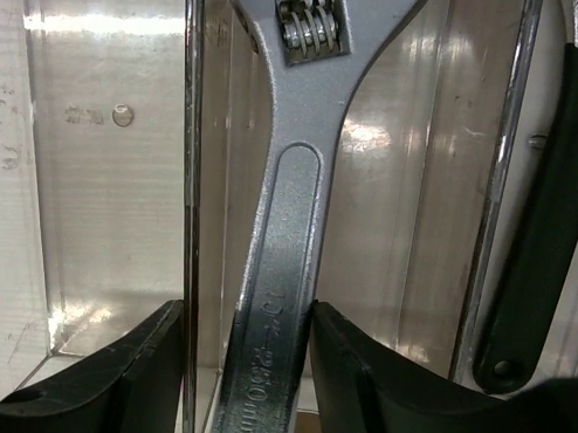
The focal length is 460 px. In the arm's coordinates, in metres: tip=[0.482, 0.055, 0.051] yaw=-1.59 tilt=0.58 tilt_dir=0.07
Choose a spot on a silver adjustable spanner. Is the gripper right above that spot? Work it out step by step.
Silver adjustable spanner: pixel (281, 259)
Where the gripper would land: (246, 310)
Gap right in the image ≈ 0.012 m
Gap up in the image ≈ 0.020 m
Image right, in the arm's axes = (cos(yaw), sin(yaw)) = (cos(-1.59), sin(-1.59)) = (-0.019, -1.000)
Image up, in the arm's axes = (-sin(yaw), cos(yaw)) = (1.000, -0.019)
Move = gap right × image right + gap up × image up = 0.012 × (-0.019, -1.000) + 0.020 × (1.000, -0.019) = (0.020, -0.012) m
New position = tip + move = (0.482, 0.055) + (0.020, -0.012) = (0.502, 0.043) m
Distance to move = √(0.020² + (-0.012)²) = 0.023 m
Lined up (within 0.02 m)? 0.023 ≥ 0.02, so no
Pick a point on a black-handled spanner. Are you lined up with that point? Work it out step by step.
Black-handled spanner: pixel (537, 236)
Where the gripper would land: (246, 310)
Gap right in the image ≈ 0.108 m
Gap up in the image ≈ 0.015 m
Image right, in the arm's axes = (cos(yaw), sin(yaw)) = (cos(-1.59), sin(-1.59)) = (-0.019, -1.000)
Image up, in the arm's axes = (-sin(yaw), cos(yaw)) = (1.000, -0.019)
Move = gap right × image right + gap up × image up = 0.108 × (-0.019, -1.000) + 0.015 × (1.000, -0.019) = (0.013, -0.108) m
New position = tip + move = (0.482, 0.055) + (0.013, -0.108) = (0.495, -0.053) m
Distance to move = √(0.013² + (-0.108)²) = 0.109 m
Lined up (within 0.02 m)? 0.109 ≥ 0.02, so no
